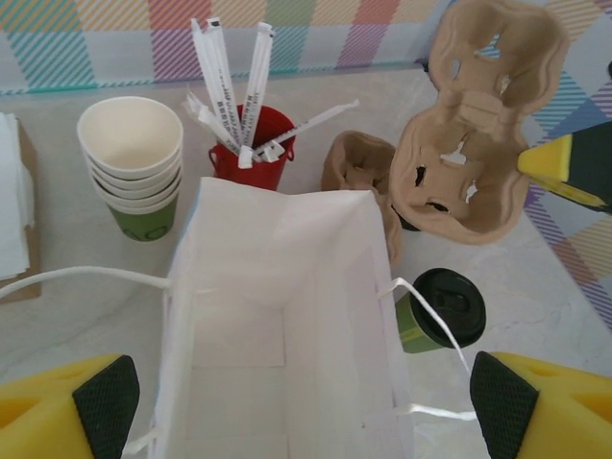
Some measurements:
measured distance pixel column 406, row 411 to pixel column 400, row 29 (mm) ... 752
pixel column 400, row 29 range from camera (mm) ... 747
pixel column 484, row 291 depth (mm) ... 576
